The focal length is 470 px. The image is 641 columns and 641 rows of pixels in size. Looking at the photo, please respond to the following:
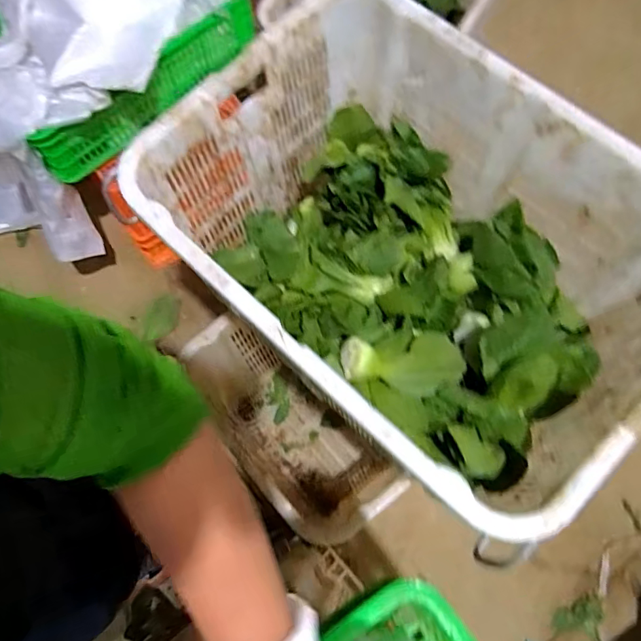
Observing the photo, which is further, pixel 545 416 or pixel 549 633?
pixel 549 633

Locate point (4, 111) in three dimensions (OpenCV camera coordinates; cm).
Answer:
(-63.1, -40.4, 99.0)

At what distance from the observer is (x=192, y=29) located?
1.091 meters

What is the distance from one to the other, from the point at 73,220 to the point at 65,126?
25.5 cm

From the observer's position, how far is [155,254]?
135.8cm

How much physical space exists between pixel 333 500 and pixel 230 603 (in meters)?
0.928

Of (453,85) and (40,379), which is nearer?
(40,379)

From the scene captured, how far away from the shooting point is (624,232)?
66.0cm

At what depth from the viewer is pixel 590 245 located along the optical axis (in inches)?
28.01

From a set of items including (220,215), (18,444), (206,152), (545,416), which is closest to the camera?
(18,444)

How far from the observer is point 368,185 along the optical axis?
2.621 feet

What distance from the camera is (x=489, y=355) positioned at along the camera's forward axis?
0.635m

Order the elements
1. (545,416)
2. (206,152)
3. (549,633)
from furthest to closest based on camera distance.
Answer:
(549,633) → (206,152) → (545,416)

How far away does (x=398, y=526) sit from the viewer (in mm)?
1072

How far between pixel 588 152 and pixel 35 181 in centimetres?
105.7

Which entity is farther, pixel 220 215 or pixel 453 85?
pixel 220 215

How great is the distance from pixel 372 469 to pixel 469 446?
1.921 feet

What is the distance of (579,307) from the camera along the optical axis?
2.636 ft

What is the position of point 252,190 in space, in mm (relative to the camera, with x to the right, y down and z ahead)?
(-122, -221, 876)

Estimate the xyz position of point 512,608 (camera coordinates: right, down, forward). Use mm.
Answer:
(443, 669, 1006)

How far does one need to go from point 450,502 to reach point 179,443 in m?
0.325

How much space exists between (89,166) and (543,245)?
98.1 cm

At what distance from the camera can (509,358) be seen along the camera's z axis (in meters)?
0.615
